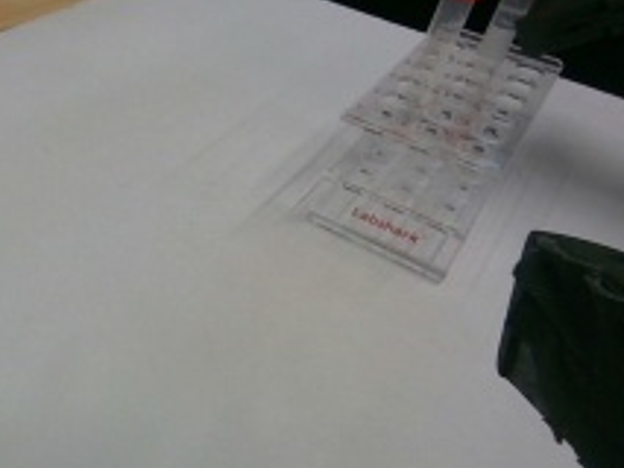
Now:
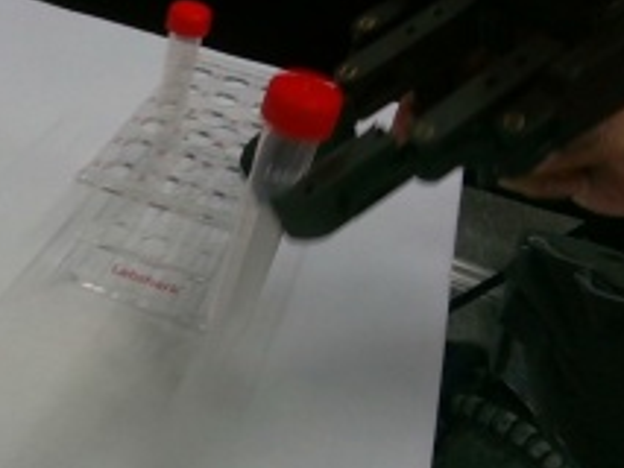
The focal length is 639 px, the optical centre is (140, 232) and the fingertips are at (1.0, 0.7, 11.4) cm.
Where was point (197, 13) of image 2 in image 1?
out of view
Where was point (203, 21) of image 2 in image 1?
out of view
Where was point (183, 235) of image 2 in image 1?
[435, 181]
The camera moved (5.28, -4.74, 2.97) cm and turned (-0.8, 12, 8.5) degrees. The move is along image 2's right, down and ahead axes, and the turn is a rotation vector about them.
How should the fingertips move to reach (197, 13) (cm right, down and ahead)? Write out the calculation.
Match in image 1: out of view, so can't triangulate
Estimated depth ≈ 32.5 cm
Right of the camera = (x - centre x) * depth / focal length = (197 - 140) * 32.5 / 639 = 2.9 cm
Down from the camera = (y - centre y) * depth / focal length = (13 - 232) * 32.5 / 639 = -11.1 cm
Offset = (right, down, depth) - fingertips = (2.9, -11.1, 32.5) - (1.0, 0.7, 11.4) = (1.9, -11.8, 21.1) cm
If I closed now, would that point be between the fingertips? no
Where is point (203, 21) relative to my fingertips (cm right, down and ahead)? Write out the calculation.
Match in image 1: out of view, so can't triangulate
Estimated depth ≈ 32.5 cm
Right of the camera = (x - centre x) * depth / focal length = (203 - 140) * 32.5 / 639 = 3.2 cm
Down from the camera = (y - centre y) * depth / focal length = (21 - 232) * 32.5 / 639 = -10.7 cm
Offset = (right, down, depth) - fingertips = (3.2, -10.7, 32.5) - (1.0, 0.7, 11.4) = (2.2, -11.4, 21.1) cm
If I closed now, would that point be between the fingertips? no
